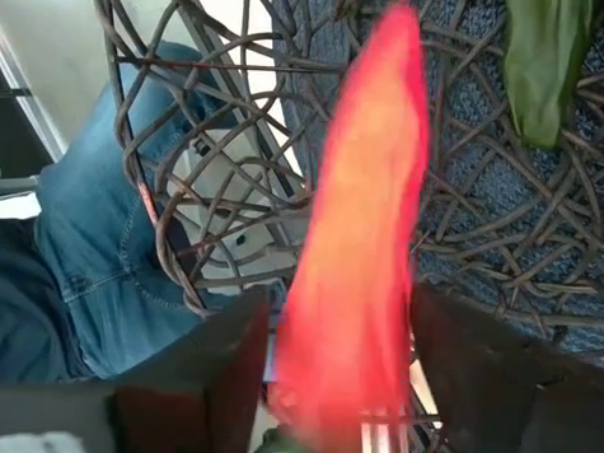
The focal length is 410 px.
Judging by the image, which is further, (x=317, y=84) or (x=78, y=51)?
(x=78, y=51)

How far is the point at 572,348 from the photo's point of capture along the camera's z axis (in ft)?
0.62

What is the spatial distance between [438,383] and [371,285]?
2.6 cm

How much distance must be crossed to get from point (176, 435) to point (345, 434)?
0.185 feet

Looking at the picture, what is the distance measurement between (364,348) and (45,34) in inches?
81.12

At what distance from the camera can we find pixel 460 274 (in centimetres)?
20.9

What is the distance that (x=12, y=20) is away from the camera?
175.0cm

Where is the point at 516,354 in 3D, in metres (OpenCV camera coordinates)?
(0.035, 0.021, 0.066)

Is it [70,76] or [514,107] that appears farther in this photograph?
[70,76]

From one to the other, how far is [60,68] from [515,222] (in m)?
1.95

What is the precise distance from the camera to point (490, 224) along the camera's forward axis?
0.638ft

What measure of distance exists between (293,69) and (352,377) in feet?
0.56

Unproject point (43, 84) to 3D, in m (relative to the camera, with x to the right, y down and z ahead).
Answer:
(-1.124, -0.617, 1.763)

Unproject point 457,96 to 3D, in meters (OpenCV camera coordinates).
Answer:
(0.071, -0.060, 0.189)

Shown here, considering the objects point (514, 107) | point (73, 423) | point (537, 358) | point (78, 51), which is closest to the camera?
point (73, 423)

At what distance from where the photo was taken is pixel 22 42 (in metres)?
1.76

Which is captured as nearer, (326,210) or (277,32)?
(326,210)

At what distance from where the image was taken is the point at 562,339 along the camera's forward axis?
19.2 cm

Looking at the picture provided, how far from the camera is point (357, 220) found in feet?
0.34

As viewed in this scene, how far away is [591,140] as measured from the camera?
16.2cm

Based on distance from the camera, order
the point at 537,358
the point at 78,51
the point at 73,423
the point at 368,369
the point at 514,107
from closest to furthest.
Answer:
the point at 73,423, the point at 537,358, the point at 368,369, the point at 514,107, the point at 78,51

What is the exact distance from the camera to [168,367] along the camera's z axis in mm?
62
